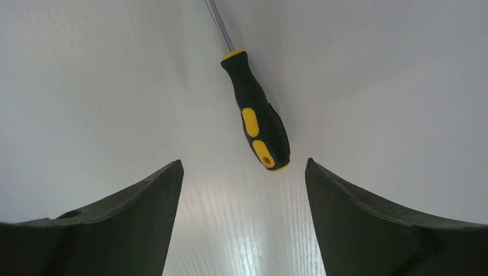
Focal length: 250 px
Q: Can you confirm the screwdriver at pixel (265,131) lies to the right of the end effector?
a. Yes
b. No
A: a
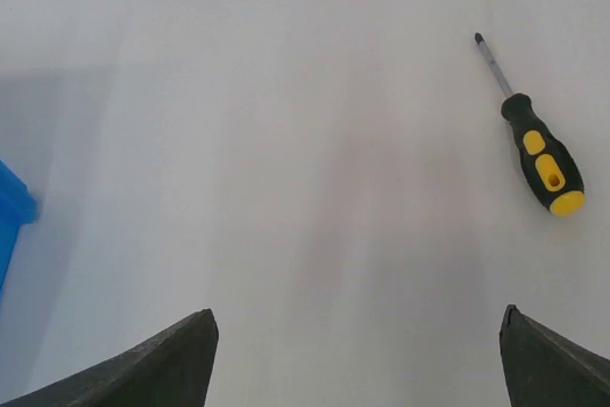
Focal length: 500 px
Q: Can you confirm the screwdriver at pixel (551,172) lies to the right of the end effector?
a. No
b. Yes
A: b
